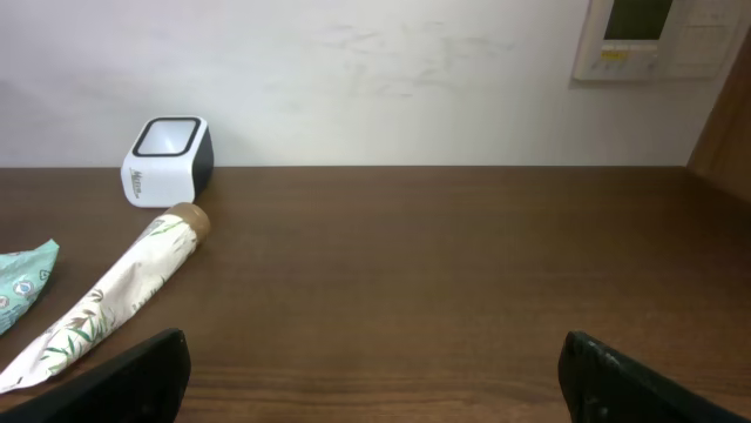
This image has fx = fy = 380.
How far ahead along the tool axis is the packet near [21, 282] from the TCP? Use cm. 19.6 centimeters.
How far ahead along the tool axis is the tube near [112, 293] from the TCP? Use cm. 18.2 centimeters.
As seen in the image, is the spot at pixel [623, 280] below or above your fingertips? Above.
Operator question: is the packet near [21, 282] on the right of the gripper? No.
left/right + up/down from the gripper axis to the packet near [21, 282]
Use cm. Left: 30.4 centimeters and down: 12.1 centimeters.
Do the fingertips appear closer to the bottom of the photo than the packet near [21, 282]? Yes.
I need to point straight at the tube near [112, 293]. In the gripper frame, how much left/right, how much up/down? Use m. Left: 0.216 meters and down: 0.121 meters.
